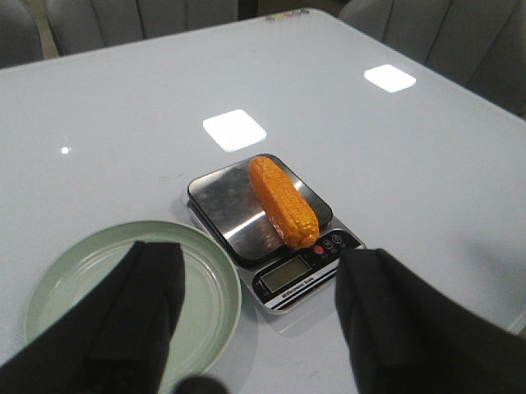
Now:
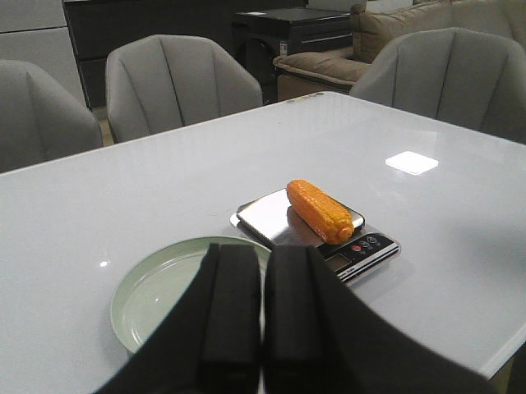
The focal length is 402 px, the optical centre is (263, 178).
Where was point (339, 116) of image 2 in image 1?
[324, 49]
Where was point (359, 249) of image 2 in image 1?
[321, 251]
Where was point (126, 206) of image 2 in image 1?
[59, 155]
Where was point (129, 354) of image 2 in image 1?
hidden
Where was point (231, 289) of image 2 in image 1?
on the gripper
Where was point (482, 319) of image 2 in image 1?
hidden
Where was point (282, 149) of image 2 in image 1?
[252, 91]
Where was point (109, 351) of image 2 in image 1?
hidden
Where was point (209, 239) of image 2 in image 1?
[153, 223]
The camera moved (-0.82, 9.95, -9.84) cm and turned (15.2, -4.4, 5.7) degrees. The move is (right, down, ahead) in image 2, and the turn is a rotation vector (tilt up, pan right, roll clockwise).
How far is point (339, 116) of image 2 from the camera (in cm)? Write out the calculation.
Match in image 1: (324, 49)
Lens distortion: small
Without the rotation = (324, 49) rotated by (-15.2, 4.4, -5.7) degrees = (345, 152)
Parallax in y = 152 − 116 = 36 px
Pixels from centre = 152 − 178 = -26 px
Depth = (focal length × move down − pixels from centre × move ahead) ÷ parallax = (402 × 9.95 − (-26) × (-9.84)) ÷ 36 = (3999.9 − 255.84) ÷ 36 = 3744.06 ÷ 36 = 104.0 cm
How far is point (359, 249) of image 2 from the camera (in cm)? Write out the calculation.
Match in image 1: (321, 251)
Lens distortion: small
Without the rotation = (321, 251) rotated by (-15.2, 4.4, -5.7) degrees = (373, 363)
Parallax in y = 363 − 249 = 114 px
Pixels from centre = 363 − 178 = 185 px
Depth = (focal length × move down − pixels from centre × move ahead) ÷ parallax = (402 × 9.95 − 185 × (-9.84)) ÷ 114 = (3999.9 − (-1820.4)) ÷ 114 = 5820.3 ÷ 114 = 51.1 cm
